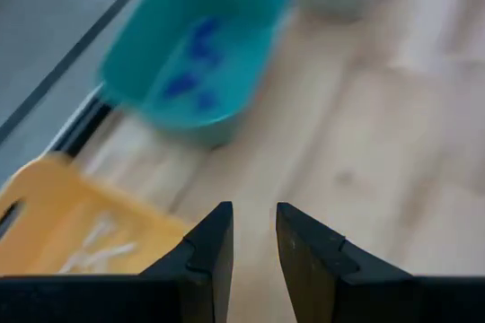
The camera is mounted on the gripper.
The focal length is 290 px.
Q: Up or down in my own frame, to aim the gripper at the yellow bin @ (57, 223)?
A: down
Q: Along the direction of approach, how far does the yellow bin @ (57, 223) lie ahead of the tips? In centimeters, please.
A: 16.2
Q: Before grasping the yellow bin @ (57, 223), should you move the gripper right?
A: no
